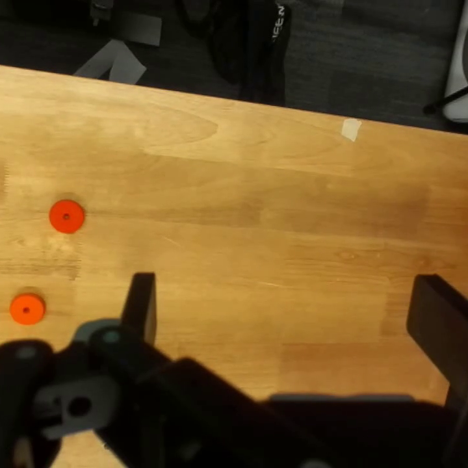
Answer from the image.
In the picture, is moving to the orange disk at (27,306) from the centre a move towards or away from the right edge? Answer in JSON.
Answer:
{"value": "away from"}
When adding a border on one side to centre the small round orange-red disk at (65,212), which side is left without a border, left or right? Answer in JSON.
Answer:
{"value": "right"}
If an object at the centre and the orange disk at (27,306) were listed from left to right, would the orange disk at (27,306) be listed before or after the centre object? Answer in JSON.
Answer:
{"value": "before"}
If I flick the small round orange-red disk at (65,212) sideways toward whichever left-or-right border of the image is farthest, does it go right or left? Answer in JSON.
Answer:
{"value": "right"}
